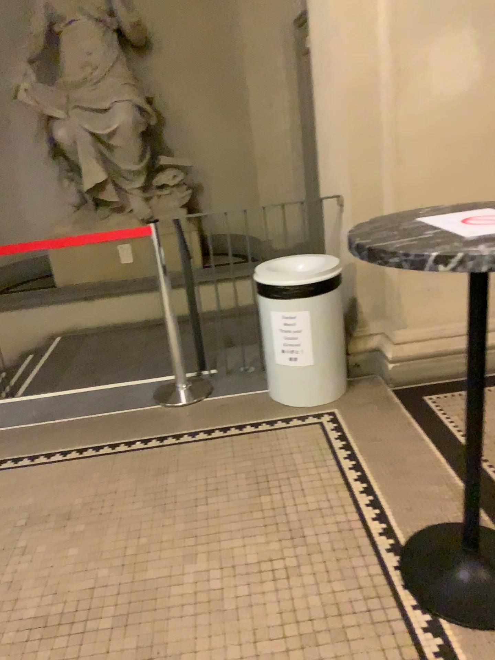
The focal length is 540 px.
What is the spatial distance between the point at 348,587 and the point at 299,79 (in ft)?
13.8

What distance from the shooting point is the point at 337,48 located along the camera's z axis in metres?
2.65

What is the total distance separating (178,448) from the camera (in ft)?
8.65

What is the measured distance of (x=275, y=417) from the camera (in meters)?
2.80

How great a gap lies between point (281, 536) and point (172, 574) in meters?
0.41

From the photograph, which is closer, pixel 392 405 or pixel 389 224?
pixel 389 224

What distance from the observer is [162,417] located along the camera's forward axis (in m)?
2.96

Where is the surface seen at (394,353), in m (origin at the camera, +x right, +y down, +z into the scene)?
(0.81, 0.17, 2.96)

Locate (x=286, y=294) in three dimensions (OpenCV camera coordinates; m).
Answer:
(0.20, -0.14, 2.69)

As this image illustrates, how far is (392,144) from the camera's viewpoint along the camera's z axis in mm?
2689

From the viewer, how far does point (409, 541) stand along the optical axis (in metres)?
1.86

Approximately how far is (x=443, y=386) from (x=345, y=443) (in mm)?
746

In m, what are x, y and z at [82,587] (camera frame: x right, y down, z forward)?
(-0.56, 0.90, 1.85)

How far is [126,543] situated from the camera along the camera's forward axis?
6.64 feet

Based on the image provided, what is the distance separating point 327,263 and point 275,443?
930mm

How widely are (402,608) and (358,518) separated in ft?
1.35

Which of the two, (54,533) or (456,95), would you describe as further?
(456,95)

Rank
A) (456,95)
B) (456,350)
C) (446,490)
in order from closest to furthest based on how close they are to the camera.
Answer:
(446,490) < (456,95) < (456,350)

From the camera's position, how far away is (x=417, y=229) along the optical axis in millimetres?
1383

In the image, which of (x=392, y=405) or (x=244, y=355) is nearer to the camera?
(x=392, y=405)

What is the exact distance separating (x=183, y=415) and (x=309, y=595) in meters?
1.40

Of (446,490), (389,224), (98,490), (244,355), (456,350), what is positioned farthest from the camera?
(244,355)

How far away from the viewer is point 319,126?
2.86 m
